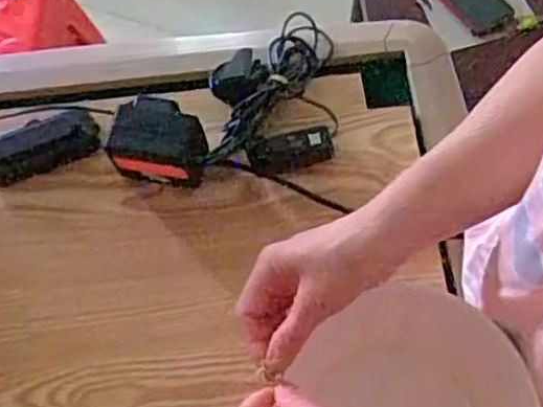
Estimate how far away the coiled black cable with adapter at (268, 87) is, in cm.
70.0
